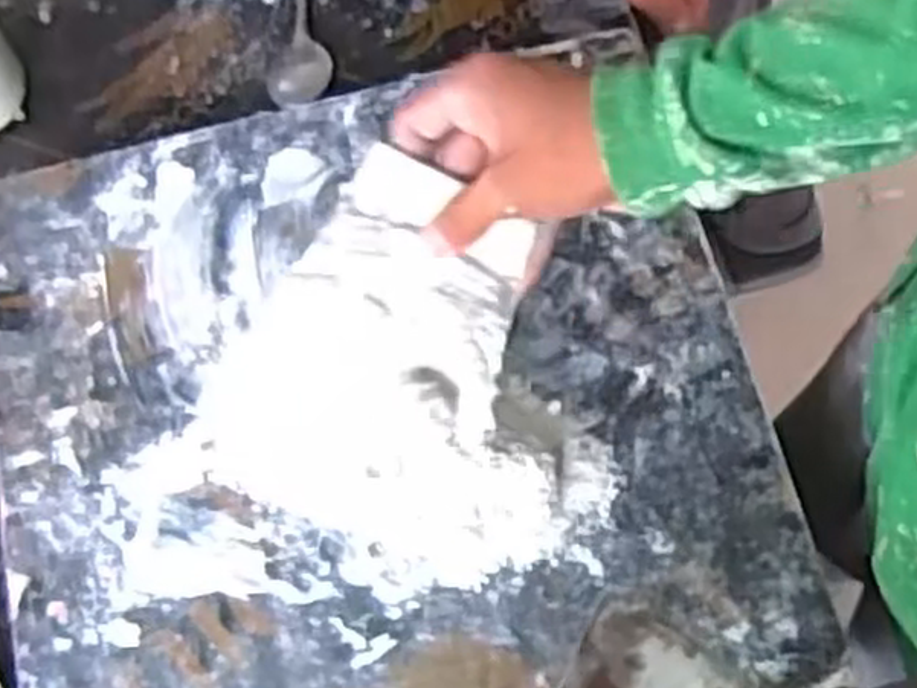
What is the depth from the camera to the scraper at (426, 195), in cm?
50.8
